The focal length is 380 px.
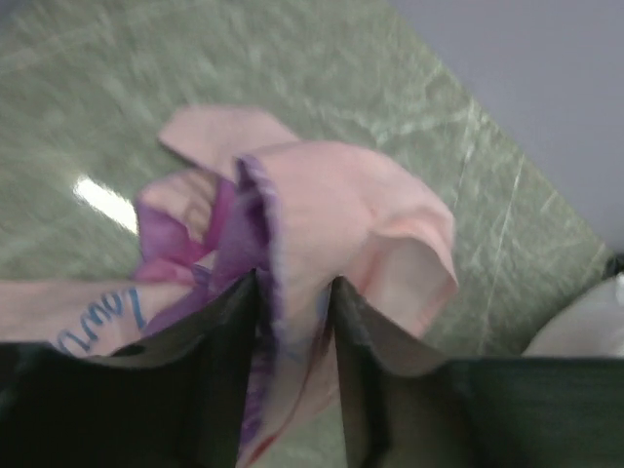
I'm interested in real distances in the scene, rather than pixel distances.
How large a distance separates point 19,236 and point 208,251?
0.143 meters

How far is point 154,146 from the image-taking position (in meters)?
0.340

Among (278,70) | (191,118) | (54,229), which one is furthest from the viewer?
(278,70)

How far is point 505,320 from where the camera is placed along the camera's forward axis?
0.522 m

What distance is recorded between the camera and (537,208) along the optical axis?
1.865 feet

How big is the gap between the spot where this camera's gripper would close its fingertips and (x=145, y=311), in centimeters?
18.9

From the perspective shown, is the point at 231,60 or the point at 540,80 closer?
the point at 231,60

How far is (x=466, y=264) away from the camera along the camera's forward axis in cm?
49.7

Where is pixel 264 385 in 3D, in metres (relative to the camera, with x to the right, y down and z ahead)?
(-0.018, 0.059, 0.150)

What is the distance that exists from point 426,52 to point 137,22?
1.129 ft

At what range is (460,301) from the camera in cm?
48.8

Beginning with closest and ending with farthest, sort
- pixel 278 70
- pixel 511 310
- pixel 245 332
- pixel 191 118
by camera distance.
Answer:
pixel 245 332, pixel 191 118, pixel 278 70, pixel 511 310

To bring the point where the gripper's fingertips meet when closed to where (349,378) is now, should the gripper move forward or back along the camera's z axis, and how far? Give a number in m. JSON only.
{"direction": "back", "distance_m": 0.056}

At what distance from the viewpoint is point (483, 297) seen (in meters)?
0.506

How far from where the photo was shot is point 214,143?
0.354 m

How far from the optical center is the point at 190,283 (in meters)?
0.313

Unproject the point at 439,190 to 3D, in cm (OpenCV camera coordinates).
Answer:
(16.4, -5.8, 48.4)

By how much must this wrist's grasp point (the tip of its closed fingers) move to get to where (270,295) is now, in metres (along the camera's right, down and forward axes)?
(-0.009, 0.005, -0.006)

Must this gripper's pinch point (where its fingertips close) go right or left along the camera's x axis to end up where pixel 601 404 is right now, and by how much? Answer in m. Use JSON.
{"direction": "right", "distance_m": 0.030}

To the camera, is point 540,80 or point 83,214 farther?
point 540,80

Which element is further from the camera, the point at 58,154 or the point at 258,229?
the point at 58,154

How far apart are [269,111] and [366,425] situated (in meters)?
0.367

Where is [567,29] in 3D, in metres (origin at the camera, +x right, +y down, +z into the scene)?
(0.271, -0.218, 0.398)

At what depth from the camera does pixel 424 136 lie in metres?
0.480

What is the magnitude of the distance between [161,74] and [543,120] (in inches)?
18.63

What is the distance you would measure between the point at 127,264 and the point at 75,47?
0.188m

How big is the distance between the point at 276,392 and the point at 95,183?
259 millimetres
